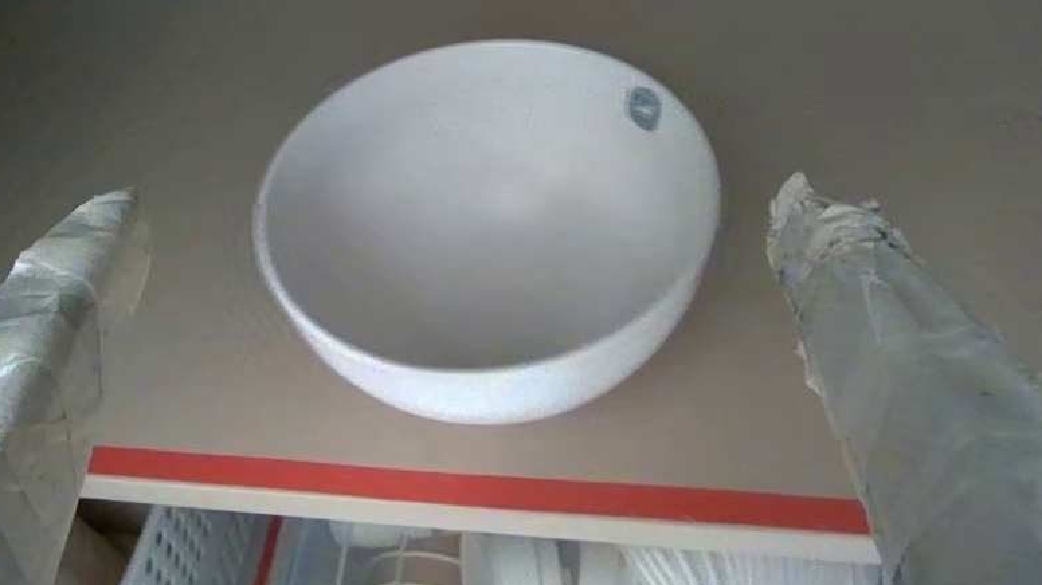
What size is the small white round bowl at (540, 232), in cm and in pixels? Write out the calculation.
Physical span ~ 11.8 cm
Opposite edges: (253, 232), (716, 232)
Apparent span = 716 - 253 = 463 px
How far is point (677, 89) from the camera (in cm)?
32.1
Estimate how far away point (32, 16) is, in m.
0.433
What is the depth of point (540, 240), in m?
0.270
